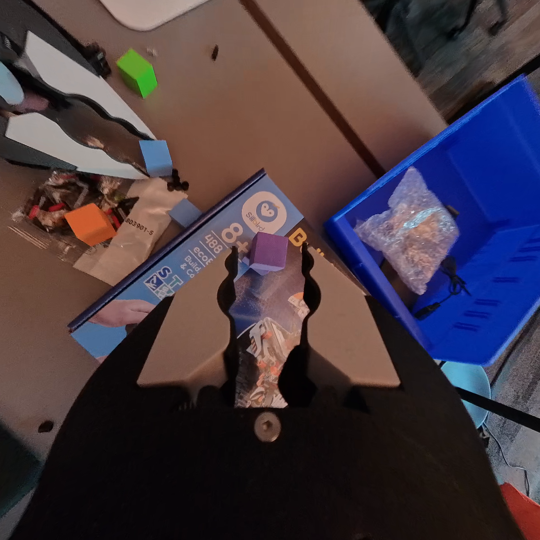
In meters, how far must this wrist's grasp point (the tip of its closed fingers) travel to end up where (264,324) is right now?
0.093

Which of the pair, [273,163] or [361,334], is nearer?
[361,334]

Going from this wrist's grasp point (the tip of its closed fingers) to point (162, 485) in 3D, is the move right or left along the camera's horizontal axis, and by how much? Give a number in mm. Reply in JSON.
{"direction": "left", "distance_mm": 20}

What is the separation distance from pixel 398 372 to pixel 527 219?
0.465 m

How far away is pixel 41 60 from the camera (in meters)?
0.155

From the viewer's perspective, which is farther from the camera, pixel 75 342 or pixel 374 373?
pixel 75 342

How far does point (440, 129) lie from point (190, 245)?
0.443m

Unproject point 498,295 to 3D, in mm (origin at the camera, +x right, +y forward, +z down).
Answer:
(281, 279, 32)

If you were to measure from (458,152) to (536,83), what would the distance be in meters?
2.343

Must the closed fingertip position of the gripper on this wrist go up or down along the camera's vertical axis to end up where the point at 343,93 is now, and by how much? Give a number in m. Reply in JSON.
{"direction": "up", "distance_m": 0.244}

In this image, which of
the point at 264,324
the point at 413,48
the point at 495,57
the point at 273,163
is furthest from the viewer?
the point at 495,57

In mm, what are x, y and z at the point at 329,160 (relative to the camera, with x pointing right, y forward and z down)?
(83, 318, -154)

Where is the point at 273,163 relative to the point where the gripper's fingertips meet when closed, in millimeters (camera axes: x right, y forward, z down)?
(4, 144, -125)

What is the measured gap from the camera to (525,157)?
307 mm

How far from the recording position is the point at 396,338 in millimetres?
75

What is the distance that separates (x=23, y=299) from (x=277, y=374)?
25.6 cm

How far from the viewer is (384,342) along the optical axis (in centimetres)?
7.3

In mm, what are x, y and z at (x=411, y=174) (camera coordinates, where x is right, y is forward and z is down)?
(190, 303, -128)

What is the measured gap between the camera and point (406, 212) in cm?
26.9

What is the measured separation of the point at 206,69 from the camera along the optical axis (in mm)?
285

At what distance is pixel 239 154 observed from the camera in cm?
28.7

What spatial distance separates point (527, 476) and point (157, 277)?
2204 millimetres

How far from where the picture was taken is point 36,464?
0.675 ft

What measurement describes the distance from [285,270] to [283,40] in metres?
0.332

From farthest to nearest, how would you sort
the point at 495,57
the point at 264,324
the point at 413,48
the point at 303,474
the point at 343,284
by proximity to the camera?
the point at 495,57 > the point at 413,48 > the point at 264,324 > the point at 343,284 > the point at 303,474

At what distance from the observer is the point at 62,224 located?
0.228m

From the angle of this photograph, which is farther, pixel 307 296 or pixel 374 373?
pixel 307 296
